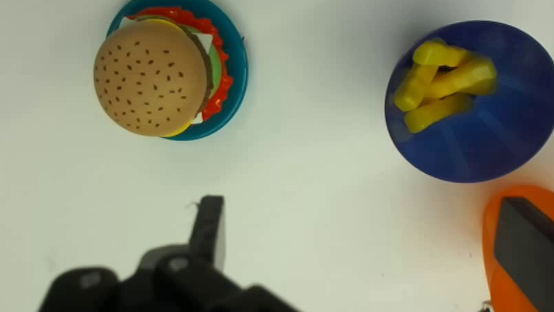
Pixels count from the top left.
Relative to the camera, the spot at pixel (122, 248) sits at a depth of 39.4 cm.
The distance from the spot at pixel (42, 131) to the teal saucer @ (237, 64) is 16.3 cm.
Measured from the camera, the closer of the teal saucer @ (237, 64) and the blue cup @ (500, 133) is the blue cup.
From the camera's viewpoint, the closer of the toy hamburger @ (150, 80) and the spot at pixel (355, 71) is the toy hamburger @ (150, 80).
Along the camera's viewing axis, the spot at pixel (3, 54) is 35.3 cm out.
